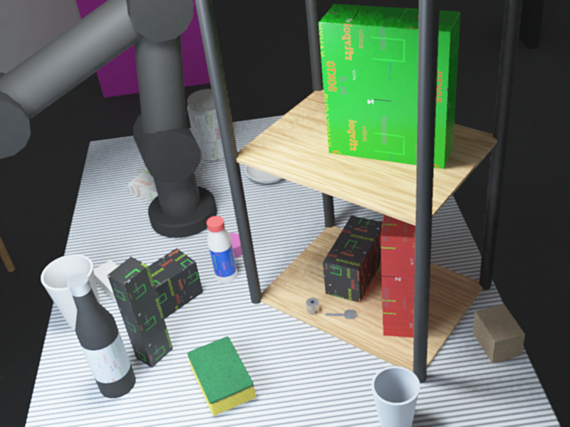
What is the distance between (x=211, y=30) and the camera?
0.94 meters

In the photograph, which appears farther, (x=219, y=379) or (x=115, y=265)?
(x=115, y=265)

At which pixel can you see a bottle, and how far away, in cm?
[100,341], 105.1 cm

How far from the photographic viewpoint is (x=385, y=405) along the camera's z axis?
977 millimetres

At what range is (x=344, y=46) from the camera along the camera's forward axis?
94.0 cm

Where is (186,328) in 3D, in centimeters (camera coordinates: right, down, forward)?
(-17.0, 19.9, 123.4)

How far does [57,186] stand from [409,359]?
2388mm

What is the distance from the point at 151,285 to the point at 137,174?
57.0cm

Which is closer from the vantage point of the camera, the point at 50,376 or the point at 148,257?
the point at 50,376

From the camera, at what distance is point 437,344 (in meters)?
1.14

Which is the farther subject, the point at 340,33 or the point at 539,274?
the point at 539,274

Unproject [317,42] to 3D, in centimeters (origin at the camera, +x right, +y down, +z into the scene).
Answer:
(5.2, -27.7, 115.5)

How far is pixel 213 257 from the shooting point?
4.198 feet

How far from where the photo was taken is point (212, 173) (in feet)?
5.23

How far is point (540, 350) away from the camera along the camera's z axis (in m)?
2.19

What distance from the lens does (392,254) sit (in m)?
1.05

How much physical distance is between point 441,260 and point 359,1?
342.9 cm

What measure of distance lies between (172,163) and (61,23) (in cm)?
297.3
